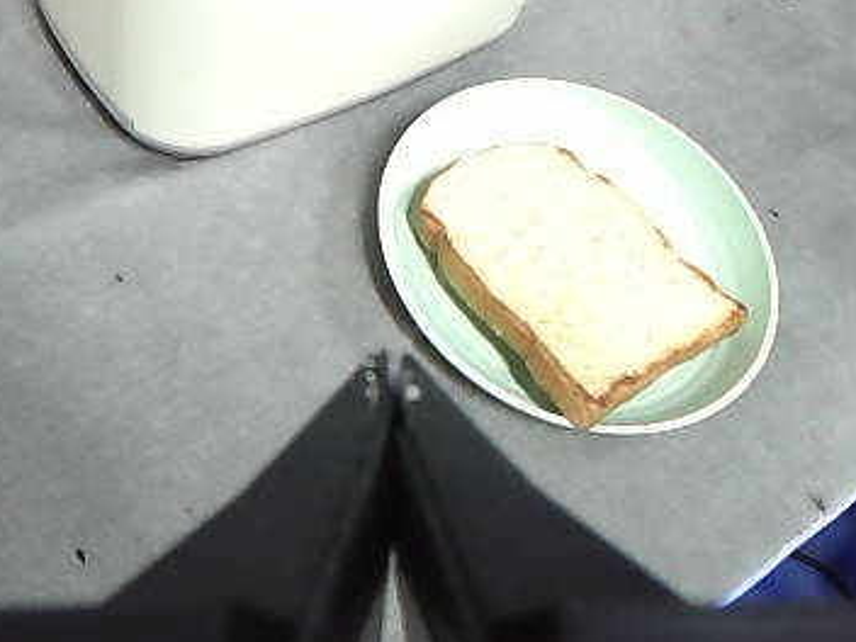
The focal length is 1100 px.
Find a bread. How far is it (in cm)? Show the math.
Position in the image: (543, 246)
Edge pixels: (469, 157), (664, 371)
Size in the image = sqrt((664 - 469)^2 + (371 - 157)^2) = 290 px
True size: about 14.0 cm
Distance = focal length * true size / size in the image = 1100 * 14.0 / 290 = 53.1 cm
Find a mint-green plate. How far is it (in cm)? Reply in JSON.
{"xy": [618, 137], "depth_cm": 60.3}
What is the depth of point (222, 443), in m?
0.458
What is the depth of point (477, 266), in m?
0.506
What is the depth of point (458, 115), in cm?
57.8
